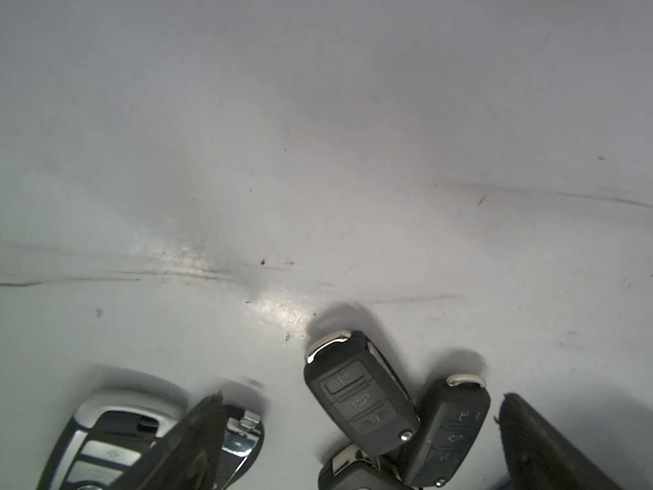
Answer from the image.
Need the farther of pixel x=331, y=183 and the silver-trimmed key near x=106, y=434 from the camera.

the silver-trimmed key near x=106, y=434

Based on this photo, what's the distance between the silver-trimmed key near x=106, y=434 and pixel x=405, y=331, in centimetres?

I'd say 13.2cm.

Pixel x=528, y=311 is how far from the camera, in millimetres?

It's about 140mm away.

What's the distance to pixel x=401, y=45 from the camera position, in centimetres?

Roughly 9.3cm from the viewpoint.

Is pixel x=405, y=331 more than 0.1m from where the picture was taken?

yes

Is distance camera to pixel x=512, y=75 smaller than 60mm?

no

